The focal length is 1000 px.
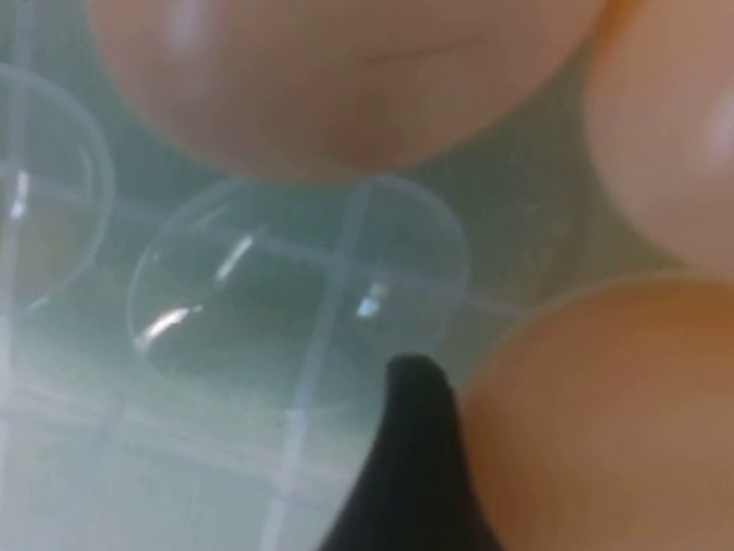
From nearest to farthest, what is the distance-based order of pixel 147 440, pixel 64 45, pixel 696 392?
pixel 696 392
pixel 64 45
pixel 147 440

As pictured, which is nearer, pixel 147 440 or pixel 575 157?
pixel 575 157

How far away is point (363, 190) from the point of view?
0.136 m

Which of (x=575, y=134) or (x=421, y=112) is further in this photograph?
(x=575, y=134)

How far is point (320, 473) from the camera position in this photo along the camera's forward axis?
0.535ft

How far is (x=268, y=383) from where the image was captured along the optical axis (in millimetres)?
155

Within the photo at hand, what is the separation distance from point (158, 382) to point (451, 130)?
0.083 meters

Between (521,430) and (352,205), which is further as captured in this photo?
(352,205)

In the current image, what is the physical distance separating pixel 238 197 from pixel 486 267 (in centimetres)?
3.6

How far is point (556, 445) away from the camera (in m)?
0.112

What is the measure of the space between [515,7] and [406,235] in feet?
0.188

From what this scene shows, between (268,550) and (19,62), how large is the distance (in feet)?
0.299

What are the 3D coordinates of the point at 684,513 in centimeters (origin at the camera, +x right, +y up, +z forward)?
(3.3, -2.5, 10.9)

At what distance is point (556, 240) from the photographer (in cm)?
13.6

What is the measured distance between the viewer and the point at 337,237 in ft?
0.461

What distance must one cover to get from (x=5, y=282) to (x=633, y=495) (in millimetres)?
97

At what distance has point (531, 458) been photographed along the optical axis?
4.42 inches

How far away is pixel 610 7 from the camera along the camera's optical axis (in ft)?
0.303

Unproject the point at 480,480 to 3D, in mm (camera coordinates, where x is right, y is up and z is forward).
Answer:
(12, -23, 113)

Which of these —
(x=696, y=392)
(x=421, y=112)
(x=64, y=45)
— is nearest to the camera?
(x=421, y=112)

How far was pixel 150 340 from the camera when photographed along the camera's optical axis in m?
0.154

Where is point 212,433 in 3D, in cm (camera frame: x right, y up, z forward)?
(-2.5, -2.6, 16.2)

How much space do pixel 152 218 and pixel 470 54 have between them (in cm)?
7.0
